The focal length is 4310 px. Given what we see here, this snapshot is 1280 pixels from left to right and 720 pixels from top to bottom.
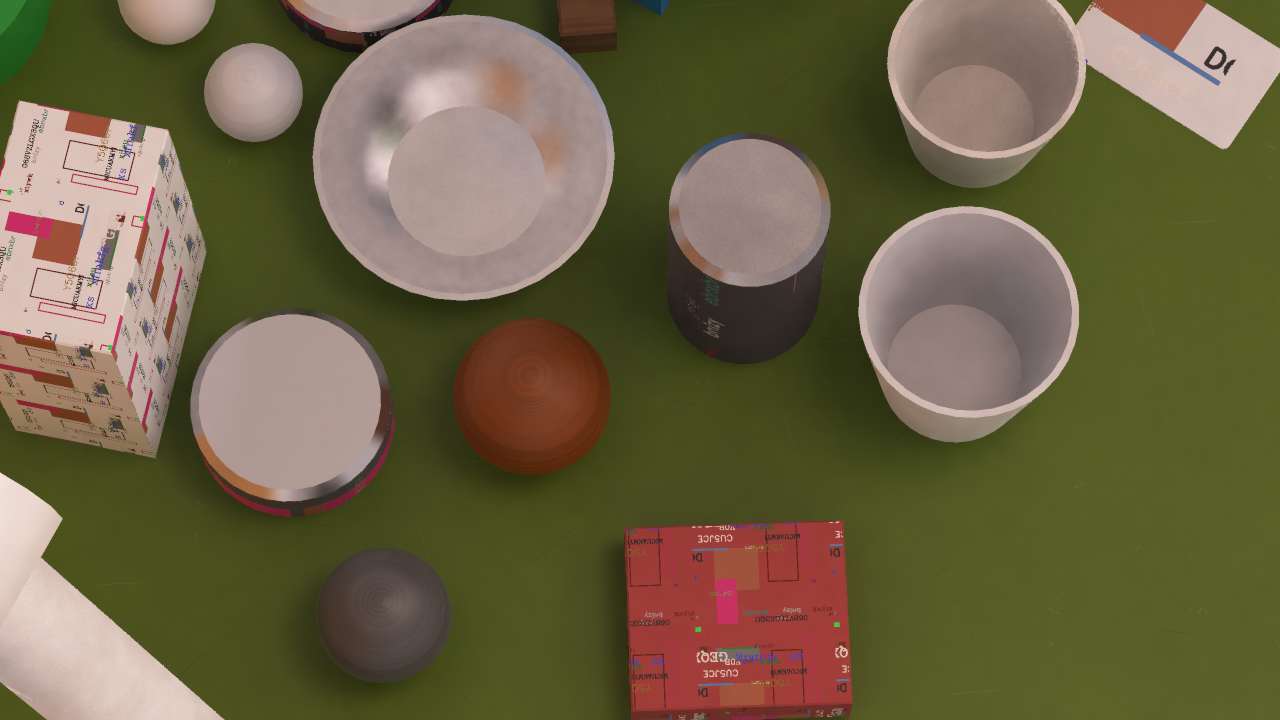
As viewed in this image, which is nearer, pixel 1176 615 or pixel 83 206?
pixel 83 206

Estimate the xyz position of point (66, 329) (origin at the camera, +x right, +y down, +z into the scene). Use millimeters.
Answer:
(-226, -12, 1699)

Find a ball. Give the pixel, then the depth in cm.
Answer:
(532, 396), 179.0 cm

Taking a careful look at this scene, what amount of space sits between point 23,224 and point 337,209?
18.1cm

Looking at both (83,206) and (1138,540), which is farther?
(1138,540)

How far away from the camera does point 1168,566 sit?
1837 millimetres

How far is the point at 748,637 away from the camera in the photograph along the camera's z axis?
1800mm

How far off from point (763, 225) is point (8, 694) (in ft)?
1.244

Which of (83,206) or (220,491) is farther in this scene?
(220,491)

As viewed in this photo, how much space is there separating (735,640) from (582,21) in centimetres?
28.4

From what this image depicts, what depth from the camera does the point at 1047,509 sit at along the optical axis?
6.051 feet

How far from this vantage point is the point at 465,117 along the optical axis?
188.9 cm

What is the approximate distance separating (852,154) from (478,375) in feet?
0.680

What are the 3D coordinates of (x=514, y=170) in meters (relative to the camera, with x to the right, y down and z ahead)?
(-0.055, -0.083, 1.882)

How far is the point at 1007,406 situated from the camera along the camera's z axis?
5.788 ft

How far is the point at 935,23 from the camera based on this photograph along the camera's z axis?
6.077 feet

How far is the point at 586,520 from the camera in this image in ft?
6.046

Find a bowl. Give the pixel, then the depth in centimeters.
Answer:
(463,157), 188.4 centimeters

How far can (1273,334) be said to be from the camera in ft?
6.123
